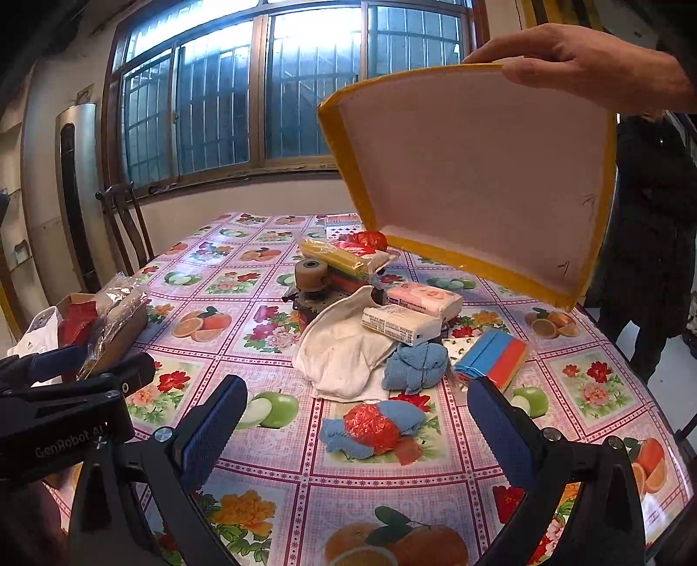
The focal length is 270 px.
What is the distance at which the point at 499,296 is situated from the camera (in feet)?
1.243

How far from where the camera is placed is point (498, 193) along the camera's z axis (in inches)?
8.53

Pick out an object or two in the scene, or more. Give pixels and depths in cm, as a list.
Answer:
- white cloth [344,348]: 23.2 cm
- yellow striped packet [336,257]: 26.6 cm
- blue-and-red pack [492,357]: 21.0 cm
- tan cap [312,283]: 25.5 cm
- yellow tray [479,174]: 21.8 cm
- blue cloth [414,364]: 21.6 cm

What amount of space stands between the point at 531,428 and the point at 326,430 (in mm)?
158

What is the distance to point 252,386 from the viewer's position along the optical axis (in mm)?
236

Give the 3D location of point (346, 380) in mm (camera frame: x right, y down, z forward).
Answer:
(-7, 68, 220)

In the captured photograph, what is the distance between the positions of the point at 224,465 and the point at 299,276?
183mm

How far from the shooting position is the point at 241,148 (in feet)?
4.667

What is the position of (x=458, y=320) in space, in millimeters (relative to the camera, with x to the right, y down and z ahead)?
(134, 27, 334)

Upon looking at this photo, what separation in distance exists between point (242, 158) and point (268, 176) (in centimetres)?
37.3

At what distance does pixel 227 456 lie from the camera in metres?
0.166

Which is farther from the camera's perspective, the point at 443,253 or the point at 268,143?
the point at 268,143

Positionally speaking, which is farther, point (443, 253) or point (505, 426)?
point (443, 253)

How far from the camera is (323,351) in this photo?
0.234m

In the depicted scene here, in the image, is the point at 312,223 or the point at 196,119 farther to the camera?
the point at 196,119

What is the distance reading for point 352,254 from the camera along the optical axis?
0.870 feet

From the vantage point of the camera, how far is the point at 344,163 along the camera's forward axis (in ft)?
1.076

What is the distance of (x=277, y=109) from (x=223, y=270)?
1401mm
